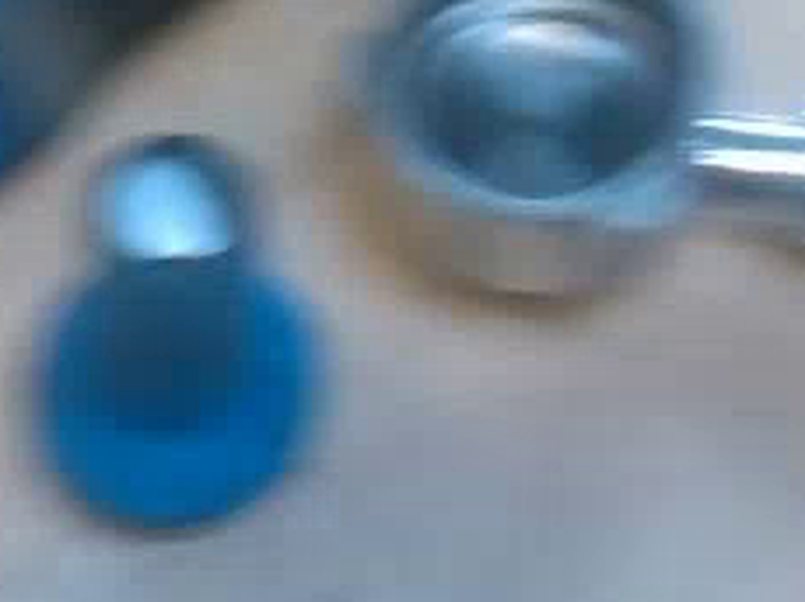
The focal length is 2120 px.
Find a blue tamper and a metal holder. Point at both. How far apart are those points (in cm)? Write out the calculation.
Blue tamper: at (173, 348), depth ≈ 31.5 cm
Metal holder: at (551, 103), depth ≈ 38.1 cm
Difference in the image plane ≈ 7.6 cm
Depth difference = 38.1 − 31.5 = 6.6 cm
Straight-line distance = √(difference in the image plane² + depth difference²) = √(7.6² + 6.6²) = 10.1 cm
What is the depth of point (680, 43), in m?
0.371
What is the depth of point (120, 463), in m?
0.340
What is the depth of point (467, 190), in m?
0.360
